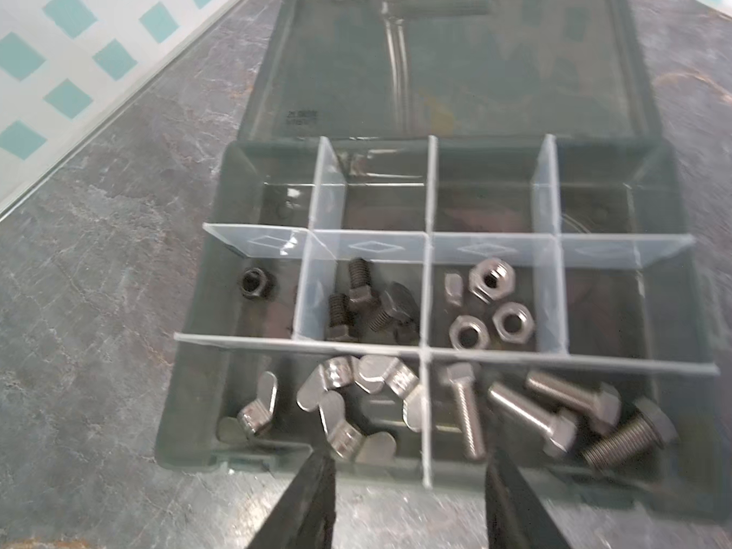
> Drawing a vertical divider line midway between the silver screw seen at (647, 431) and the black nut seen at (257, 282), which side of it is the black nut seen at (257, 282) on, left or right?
Left.
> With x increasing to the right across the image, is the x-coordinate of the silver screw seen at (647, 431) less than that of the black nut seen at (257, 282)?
No.
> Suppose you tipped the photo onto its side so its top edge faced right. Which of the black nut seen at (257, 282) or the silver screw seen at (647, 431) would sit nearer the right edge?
The black nut.
